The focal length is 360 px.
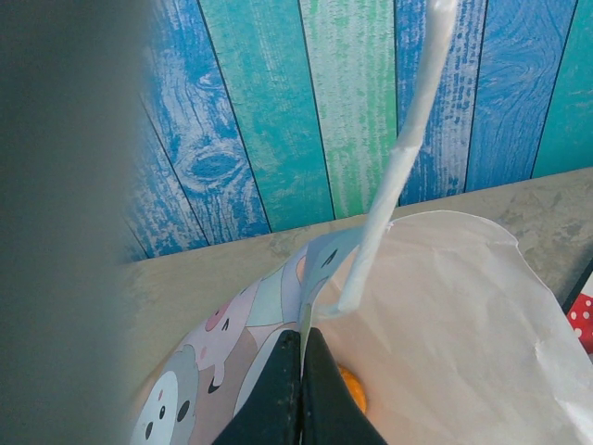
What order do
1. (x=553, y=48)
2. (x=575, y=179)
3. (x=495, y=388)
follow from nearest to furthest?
1. (x=495, y=388)
2. (x=553, y=48)
3. (x=575, y=179)

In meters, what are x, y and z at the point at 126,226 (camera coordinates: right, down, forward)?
(-0.241, 0.005, 0.506)

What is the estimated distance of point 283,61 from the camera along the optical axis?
0.39m

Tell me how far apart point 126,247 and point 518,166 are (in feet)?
1.87

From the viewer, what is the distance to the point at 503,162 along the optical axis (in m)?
0.49

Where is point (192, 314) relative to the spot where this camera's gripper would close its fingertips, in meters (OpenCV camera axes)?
(-0.128, 0.077, 0.339)

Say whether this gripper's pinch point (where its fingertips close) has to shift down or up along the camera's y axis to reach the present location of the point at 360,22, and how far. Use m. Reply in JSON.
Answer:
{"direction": "up", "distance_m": 0.239}

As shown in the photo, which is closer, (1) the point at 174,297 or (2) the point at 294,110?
(2) the point at 294,110

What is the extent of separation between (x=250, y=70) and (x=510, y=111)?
1.052 feet

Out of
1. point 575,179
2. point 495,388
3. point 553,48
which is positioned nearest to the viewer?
point 495,388

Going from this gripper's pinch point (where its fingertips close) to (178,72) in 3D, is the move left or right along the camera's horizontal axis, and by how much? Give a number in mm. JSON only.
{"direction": "left", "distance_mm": 129}

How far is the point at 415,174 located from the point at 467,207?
0.261ft

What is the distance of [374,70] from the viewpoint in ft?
1.32

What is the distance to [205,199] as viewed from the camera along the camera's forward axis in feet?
1.61

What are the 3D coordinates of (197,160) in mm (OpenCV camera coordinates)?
(-126, -78, 454)

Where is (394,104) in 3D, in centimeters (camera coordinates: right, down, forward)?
(11.4, -14.1, 42.9)

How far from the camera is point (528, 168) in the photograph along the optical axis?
1.640ft

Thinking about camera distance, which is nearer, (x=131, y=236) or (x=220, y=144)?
(x=220, y=144)

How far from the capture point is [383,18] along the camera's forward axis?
36.9cm

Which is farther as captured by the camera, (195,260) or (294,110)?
(195,260)

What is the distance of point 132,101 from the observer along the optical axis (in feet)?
1.31

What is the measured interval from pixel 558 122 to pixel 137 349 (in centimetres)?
58.9

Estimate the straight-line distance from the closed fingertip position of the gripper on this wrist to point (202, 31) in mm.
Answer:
363

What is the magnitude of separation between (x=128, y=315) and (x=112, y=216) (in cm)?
12.9

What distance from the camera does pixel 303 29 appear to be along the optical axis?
370 mm

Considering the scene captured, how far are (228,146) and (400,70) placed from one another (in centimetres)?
22.0

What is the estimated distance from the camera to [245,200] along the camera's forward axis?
1.632 feet
